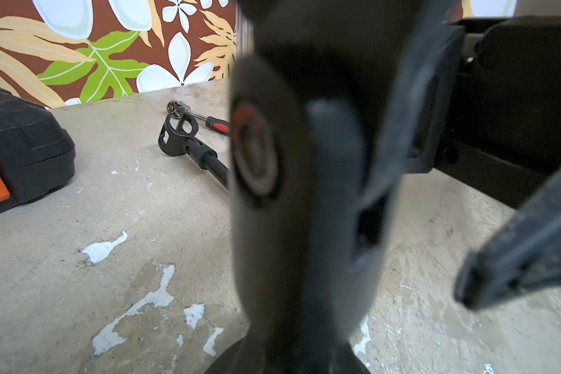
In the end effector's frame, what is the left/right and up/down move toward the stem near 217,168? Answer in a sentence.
You'd move 8.8 cm to the left and 2.7 cm down.
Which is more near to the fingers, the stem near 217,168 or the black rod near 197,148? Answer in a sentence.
The stem is the nearer one.
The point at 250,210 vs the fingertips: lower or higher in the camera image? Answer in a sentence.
The point at 250,210 is higher in the camera image.
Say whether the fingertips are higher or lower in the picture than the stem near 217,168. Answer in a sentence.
The fingertips are lower in the picture.
